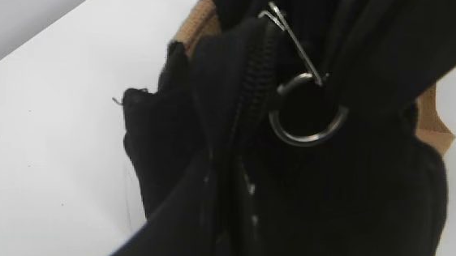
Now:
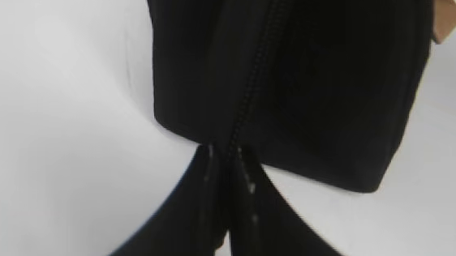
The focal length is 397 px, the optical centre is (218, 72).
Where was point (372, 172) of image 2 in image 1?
out of view
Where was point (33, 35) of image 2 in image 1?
[10, 188]
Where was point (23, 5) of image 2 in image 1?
[2, 157]
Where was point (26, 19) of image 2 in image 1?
[3, 172]
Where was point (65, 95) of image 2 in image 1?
[42, 252]
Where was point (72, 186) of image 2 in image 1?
out of view
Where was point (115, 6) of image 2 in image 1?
[94, 149]
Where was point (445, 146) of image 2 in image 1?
out of view
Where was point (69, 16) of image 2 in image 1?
[47, 164]
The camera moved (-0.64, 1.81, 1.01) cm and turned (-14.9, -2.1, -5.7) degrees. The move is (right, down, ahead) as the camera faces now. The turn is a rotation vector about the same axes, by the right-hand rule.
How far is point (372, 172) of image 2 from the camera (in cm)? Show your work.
In image 1: out of view, so can't triangulate
Depth: about 22.3 cm
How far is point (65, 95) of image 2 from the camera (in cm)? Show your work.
In image 1: (42, 252)
Lens distortion: small
Without the rotation = (42, 252) rotated by (14.9, 2.1, 5.7) degrees = (60, 121)
Shift in y = 121 - 95 = 26 px
Pixels from centre = 121 - 72 = 49 px
Depth = (focal length * move down - pixels from centre * move ahead) / shift = (397 * 1.81 - 49 * 1.01) / 26 = (718.57 - 49.49) / 26 = 669.08 / 26 = 25.7 cm
